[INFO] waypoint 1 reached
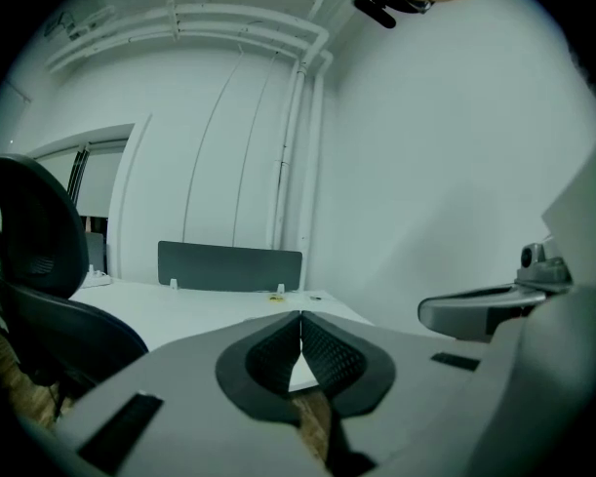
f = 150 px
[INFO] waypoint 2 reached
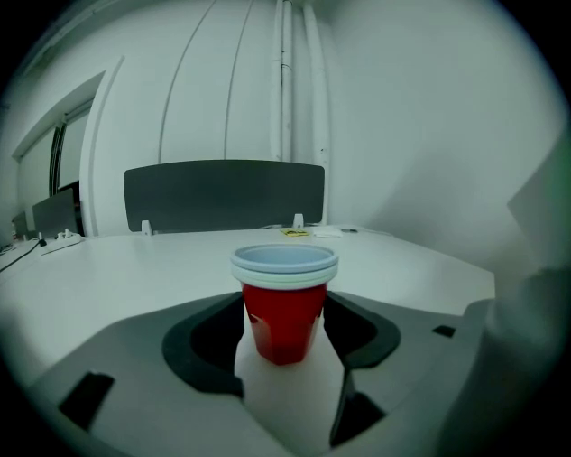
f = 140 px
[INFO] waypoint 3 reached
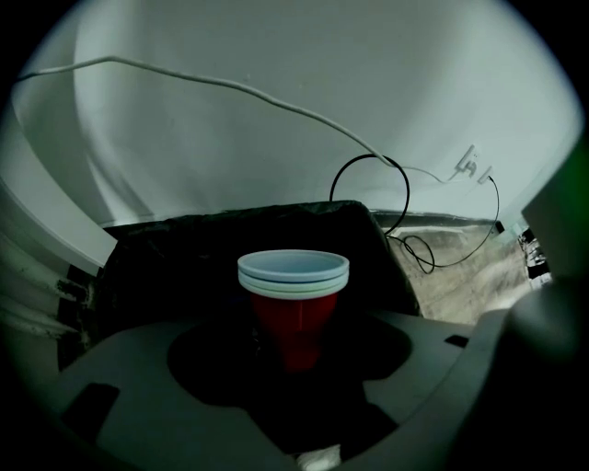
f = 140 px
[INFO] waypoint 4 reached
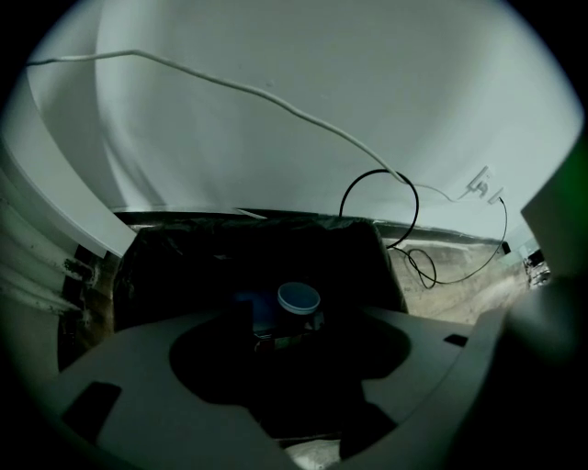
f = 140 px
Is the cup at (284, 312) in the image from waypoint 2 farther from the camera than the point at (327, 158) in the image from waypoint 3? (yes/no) no
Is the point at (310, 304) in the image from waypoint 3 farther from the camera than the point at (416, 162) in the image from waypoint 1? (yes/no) no
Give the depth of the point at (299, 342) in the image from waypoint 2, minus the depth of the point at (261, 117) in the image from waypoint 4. -10.1cm
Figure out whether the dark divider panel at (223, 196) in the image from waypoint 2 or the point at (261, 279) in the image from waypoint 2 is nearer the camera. the point at (261, 279) in the image from waypoint 2
